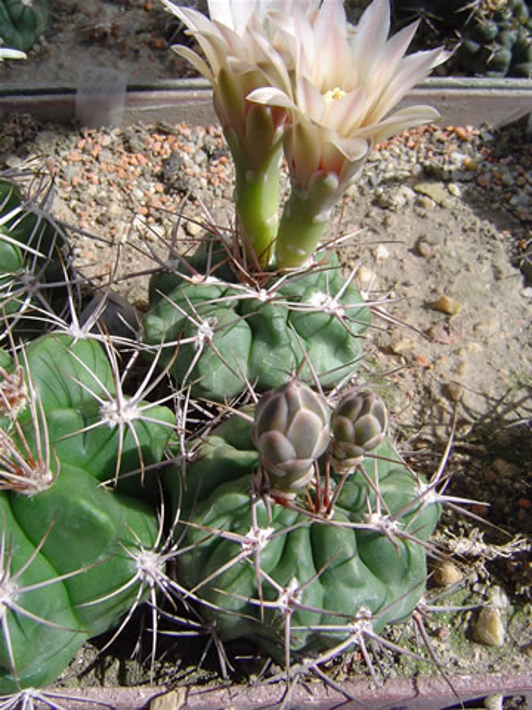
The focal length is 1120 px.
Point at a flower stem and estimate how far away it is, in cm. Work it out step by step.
Pixel: (259, 204)
Edges: (259, 262), (280, 142)
Apparent size = sqrt((280 - 259)^2 + (262 - 142)^2) = 122 px
True size ≈ 3.2 cm
Distance from the camera = focal length * true size / apparent size = 1120 * 3.2 / 122 = 29.4 cm
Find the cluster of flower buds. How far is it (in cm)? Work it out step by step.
Pixel: (314, 434)
Edges: (257, 448), (386, 413)
Apparent size = sqrt((386 - 257)^2 + (448 - 413)^2) = 134 px
True size ≈ 2.8 cm
Distance from the camera = focal length * true size / apparent size = 1120 * 2.8 / 134 = 23.4 cm
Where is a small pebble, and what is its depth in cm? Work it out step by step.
Pixel: (489, 627)
Edges: (488, 607), (489, 645)
Apparent size = sqrt((489 - 488)^2 + (645 - 607)^2) = 38 px
True size ≈ 1.1 cm
Distance from the camera = focal length * true size / apparent size = 1120 * 1.1 / 38 = 32.4 cm
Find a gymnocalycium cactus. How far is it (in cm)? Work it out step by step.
Pixel: (303, 528)
Edges: (232, 416), (371, 635)
Apparent size = sqrt((371 - 232)^2 + (635 - 416)^2) = 259 px
True size ≈ 6.2 cm
Distance from the camera = focal length * true size / apparent size = 1120 * 6.2 / 259 = 26.8 cm
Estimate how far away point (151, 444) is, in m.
0.288
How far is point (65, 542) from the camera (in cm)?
25.9
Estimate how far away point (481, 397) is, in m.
0.397
